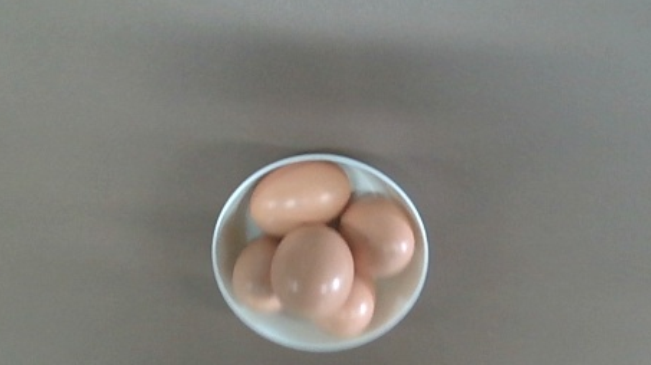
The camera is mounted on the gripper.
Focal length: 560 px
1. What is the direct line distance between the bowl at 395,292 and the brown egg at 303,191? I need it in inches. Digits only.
3.2
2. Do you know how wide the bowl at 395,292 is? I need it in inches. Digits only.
4.8
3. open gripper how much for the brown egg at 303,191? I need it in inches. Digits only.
1.3
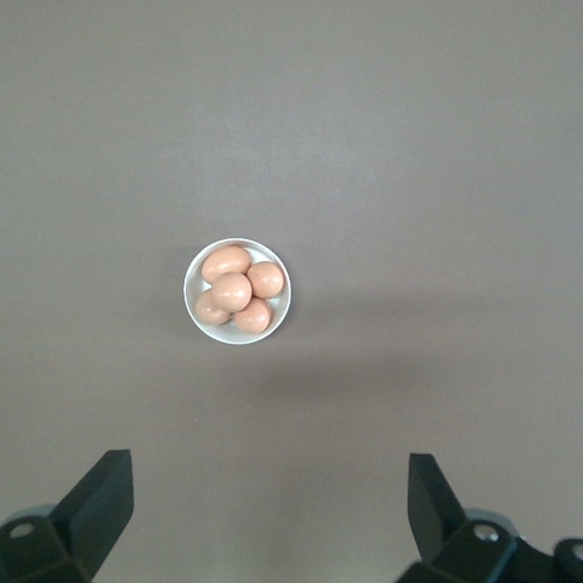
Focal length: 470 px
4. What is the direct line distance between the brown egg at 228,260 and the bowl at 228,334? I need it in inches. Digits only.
3.3
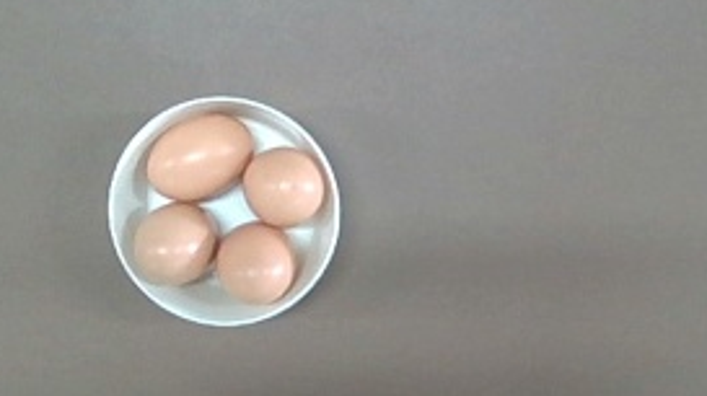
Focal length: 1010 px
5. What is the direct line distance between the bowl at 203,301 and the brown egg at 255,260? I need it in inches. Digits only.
1.5
